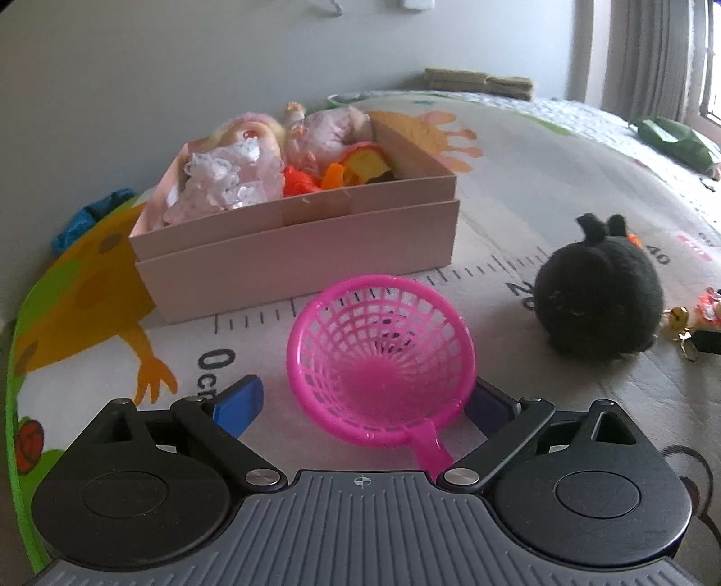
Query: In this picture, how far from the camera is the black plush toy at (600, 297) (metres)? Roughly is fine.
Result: 0.13m
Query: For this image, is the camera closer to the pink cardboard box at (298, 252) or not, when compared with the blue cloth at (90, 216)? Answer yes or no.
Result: yes
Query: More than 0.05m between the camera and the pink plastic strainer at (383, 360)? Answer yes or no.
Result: yes
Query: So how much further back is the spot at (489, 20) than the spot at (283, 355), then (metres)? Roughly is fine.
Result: 0.78m
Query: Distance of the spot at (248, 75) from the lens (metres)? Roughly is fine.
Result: 0.82m
